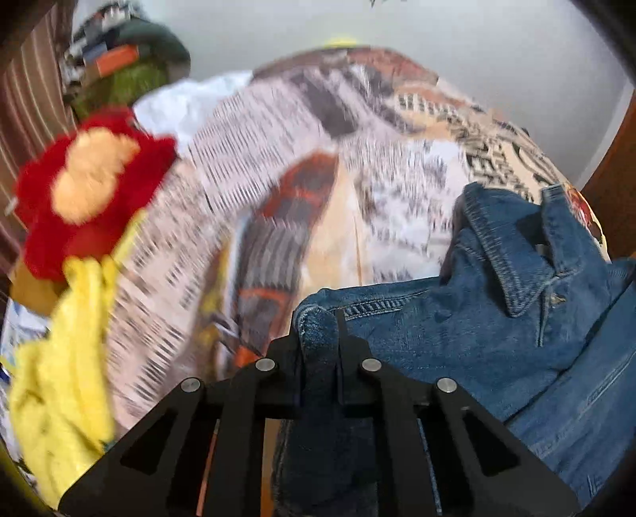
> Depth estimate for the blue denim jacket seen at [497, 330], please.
Depth: 5.3 inches.
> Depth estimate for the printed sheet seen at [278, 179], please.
Depth: 8.0 inches.
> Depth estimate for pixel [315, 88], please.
Depth: 12.6 inches.
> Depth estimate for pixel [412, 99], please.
Depth: 13.1 inches.
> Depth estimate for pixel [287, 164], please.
Depth: 10.4 inches.
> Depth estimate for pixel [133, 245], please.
Depth: 6.6 inches.
